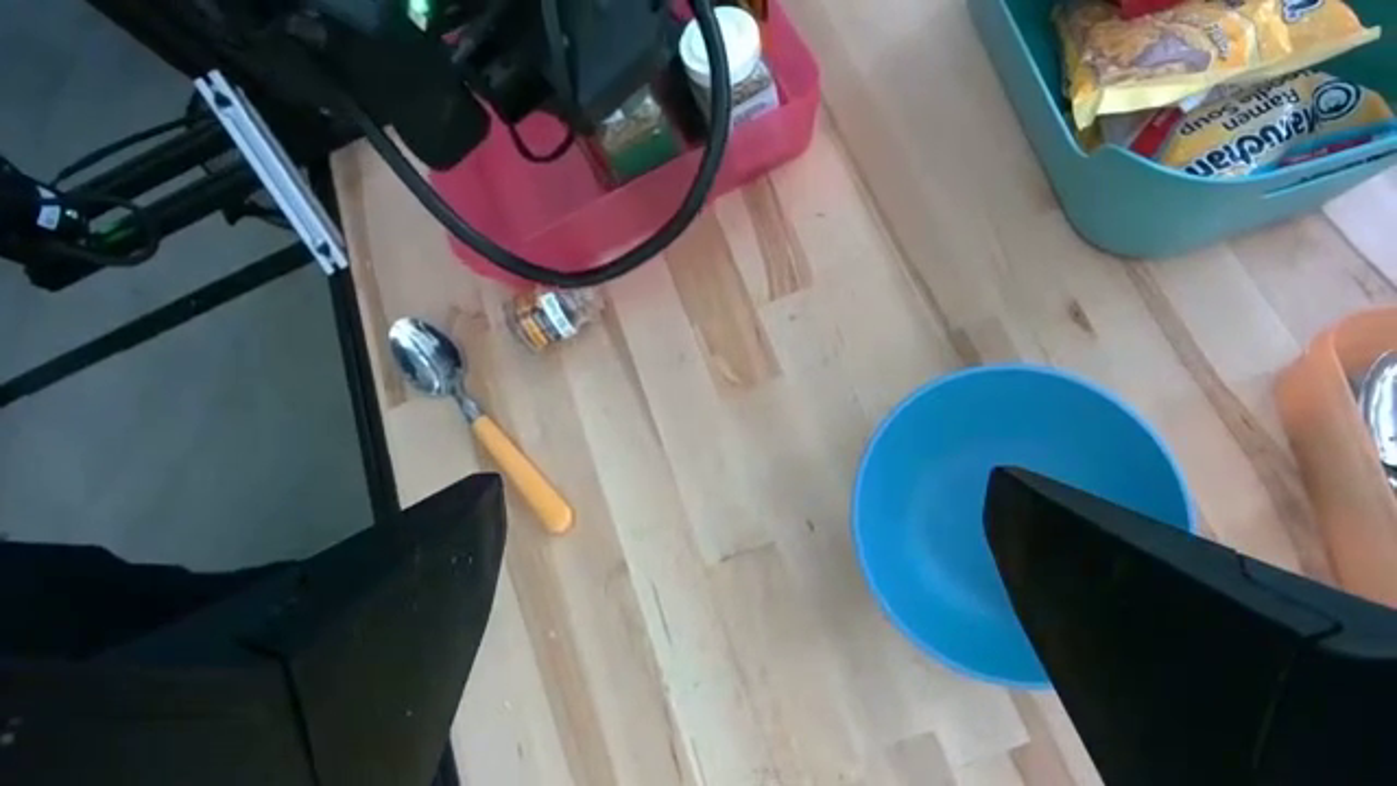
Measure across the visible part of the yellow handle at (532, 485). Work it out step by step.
Physical span ≈ 9.7 cm
Edge pixels: (480, 418), (567, 530)
Apparent span = √((567 − 480)² + (530 − 418)²) = 142 px
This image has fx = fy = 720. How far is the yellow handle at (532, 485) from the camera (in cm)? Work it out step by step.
Distance = focal length × physical span / apparent span = 720 × 9.7 / 142 = 49.2 cm
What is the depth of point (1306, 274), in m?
0.393
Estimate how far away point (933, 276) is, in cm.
44.2
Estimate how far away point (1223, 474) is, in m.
0.378
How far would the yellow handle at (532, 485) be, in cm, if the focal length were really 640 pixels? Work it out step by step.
Distance = focal length × physical span / apparent span = 640 × 9.7 / 142 = 43.7 cm
